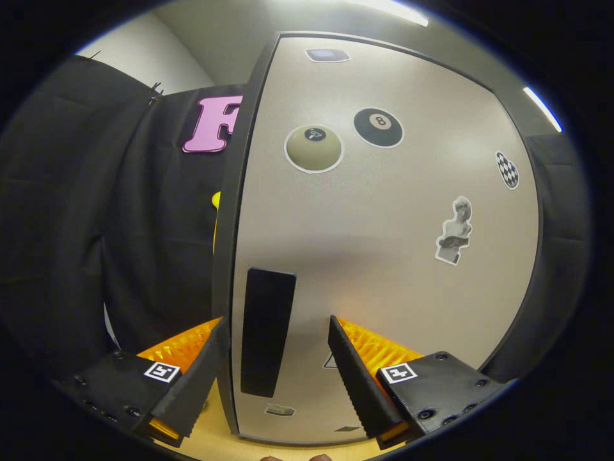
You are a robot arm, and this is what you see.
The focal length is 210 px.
1. For this photo, is the point at (341,357) or the point at (244,152) closer to the camera?
The point at (341,357)
2. What is the depth value of the cabinet door at pixel (382,256) in mm?
144 mm
3. Check: the point at (444,308) nearer than 300 mm to camera? (yes/no)
Yes
4. How far from the camera would you say the point at (435,306) is in mm?
144 mm
5. What's the depth to the point at (332,219) in mm?
144 mm
6. I want to know how far the point at (317,177) is from the camera. I need it in mm.
144 mm
7. What depth does the camera see the point at (200,344) at in mm?
89 mm
8. Give an estimate of the distance between the point at (244,152) and the cabinet door at pixel (382,256). I need it in mm.
136 mm
